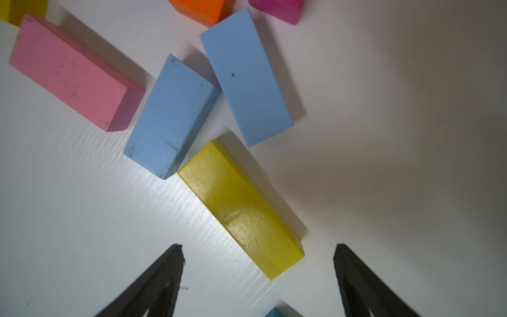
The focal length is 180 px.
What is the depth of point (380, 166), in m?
0.117
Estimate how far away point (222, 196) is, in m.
0.109
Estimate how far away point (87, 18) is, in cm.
10.2
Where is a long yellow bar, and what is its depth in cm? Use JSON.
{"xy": [241, 211], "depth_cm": 11.1}
